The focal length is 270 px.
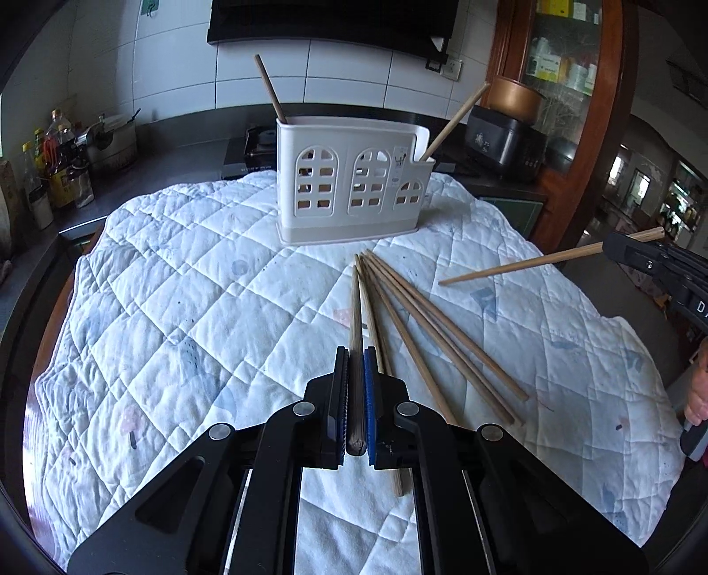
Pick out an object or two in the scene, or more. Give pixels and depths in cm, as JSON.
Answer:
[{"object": "utensil holder", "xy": [352, 184], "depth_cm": 28.6}]

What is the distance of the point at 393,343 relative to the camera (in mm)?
232

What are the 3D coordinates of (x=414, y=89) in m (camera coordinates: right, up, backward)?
(0.240, 0.829, -0.915)

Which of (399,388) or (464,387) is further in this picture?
(464,387)

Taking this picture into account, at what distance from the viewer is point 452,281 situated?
30.2cm

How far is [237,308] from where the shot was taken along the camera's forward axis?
0.771 ft

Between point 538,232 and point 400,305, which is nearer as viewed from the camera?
point 400,305

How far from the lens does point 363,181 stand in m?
0.289

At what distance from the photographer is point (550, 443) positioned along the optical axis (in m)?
0.162

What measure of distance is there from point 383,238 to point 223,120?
820 mm

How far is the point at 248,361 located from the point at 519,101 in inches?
42.11

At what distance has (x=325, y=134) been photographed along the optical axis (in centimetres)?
23.6

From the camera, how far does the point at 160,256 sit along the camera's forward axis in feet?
0.893

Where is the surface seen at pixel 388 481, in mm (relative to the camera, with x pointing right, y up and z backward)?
(20, -127, -143)

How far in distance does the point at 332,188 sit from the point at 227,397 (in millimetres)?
229

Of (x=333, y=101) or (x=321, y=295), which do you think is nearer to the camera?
(x=321, y=295)

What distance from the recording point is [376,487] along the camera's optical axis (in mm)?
140

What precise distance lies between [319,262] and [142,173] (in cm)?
67.5
